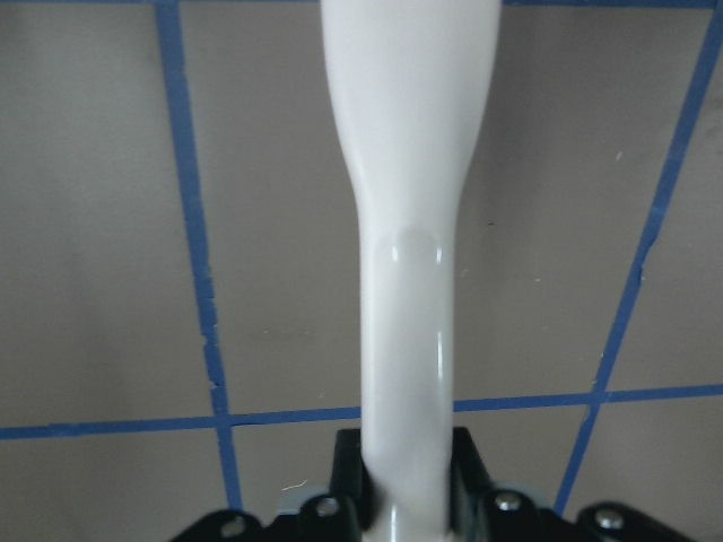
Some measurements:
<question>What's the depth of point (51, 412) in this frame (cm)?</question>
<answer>31</answer>
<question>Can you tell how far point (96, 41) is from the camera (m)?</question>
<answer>0.22</answer>
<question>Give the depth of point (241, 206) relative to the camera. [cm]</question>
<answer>26</answer>
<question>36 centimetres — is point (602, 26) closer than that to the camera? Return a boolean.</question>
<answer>True</answer>
